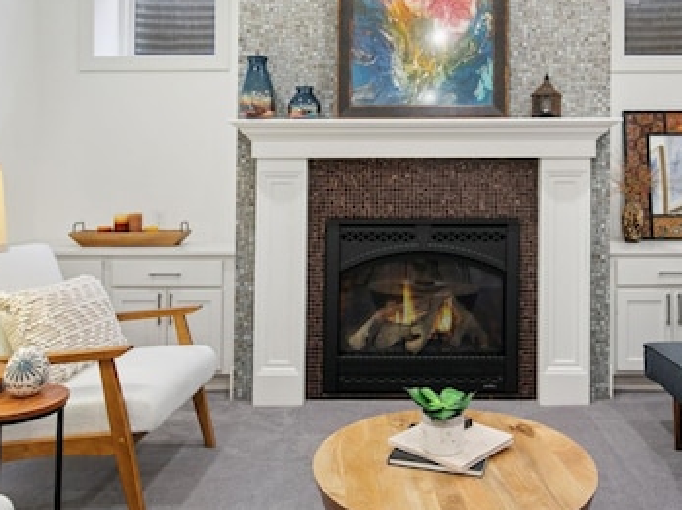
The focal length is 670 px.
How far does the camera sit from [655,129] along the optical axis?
12.3ft

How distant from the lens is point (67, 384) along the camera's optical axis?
257 cm

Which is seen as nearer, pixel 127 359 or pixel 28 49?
pixel 127 359

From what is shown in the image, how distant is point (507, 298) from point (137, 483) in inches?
74.1

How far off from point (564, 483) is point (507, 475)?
155mm

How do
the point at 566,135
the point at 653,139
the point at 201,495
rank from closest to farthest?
1. the point at 201,495
2. the point at 566,135
3. the point at 653,139

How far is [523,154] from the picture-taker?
3.22 meters

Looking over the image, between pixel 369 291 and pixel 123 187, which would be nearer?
pixel 369 291

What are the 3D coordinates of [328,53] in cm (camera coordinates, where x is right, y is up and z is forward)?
(-6, 105, 343)

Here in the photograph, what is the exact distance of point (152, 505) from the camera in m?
2.56

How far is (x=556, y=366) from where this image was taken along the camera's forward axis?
3332 millimetres

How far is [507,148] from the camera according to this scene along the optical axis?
322 cm

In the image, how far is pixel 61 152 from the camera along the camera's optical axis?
4.32 metres

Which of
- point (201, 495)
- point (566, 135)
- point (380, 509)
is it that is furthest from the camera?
point (566, 135)

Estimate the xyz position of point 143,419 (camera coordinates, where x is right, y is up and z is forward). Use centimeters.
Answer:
(-64, -54, 241)

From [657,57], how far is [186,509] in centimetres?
343

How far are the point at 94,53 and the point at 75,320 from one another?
223 centimetres

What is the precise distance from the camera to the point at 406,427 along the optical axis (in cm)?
224

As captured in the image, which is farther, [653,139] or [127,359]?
[653,139]

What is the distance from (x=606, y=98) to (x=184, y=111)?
2.50 m

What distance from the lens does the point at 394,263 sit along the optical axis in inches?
138

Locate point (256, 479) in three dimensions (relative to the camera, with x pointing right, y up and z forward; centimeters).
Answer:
(-30, -85, 271)

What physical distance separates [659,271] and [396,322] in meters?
1.42
